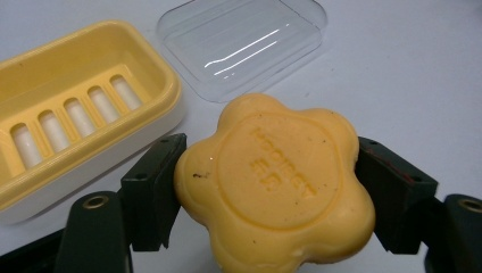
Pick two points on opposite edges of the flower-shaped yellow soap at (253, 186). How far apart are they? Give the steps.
Real size ≈ 5.3 cm
Edge pixels: (181, 203), (354, 163)
Size in pixels = sqrt((354 - 181)^2 + (203 - 163)^2) = 178 px
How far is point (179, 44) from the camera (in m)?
0.215
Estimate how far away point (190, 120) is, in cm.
17.8
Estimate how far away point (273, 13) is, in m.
0.237
